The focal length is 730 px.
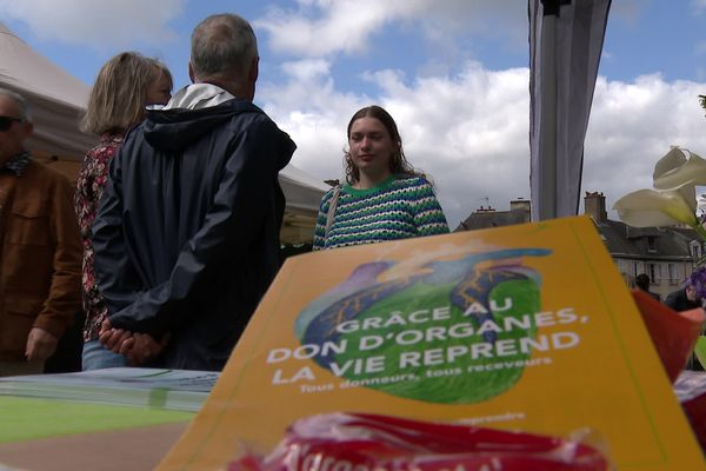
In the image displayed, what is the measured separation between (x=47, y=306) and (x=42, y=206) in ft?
0.96

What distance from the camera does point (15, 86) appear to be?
3.36m

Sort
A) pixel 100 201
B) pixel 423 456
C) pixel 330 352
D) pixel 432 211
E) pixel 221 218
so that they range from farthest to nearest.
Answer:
pixel 432 211
pixel 100 201
pixel 221 218
pixel 330 352
pixel 423 456

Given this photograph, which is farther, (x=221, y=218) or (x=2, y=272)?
(x=2, y=272)

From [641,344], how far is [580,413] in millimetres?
53

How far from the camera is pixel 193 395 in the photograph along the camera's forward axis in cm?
62

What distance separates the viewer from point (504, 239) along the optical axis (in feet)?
1.44

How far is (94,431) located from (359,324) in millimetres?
207

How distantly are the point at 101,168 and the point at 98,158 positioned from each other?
3cm

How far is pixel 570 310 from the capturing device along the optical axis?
37cm

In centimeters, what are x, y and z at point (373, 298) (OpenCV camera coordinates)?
(1, 4, 41)

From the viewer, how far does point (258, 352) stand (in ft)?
1.29

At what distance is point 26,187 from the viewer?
2.13 meters

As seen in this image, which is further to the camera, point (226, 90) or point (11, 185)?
point (11, 185)

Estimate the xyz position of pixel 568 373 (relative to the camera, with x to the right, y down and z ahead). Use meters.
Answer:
(0.10, 0.06, 0.33)

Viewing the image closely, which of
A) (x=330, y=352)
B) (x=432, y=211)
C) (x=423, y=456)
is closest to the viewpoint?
(x=423, y=456)

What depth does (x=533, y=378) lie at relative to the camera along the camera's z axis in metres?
0.34

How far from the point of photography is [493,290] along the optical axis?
0.40 m

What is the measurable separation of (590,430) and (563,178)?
6.61 ft

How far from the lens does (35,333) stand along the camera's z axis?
205cm

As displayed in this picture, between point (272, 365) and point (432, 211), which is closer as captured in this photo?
point (272, 365)

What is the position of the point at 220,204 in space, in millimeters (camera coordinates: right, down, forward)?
(-251, -59, 1379)

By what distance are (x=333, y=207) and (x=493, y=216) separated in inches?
1154
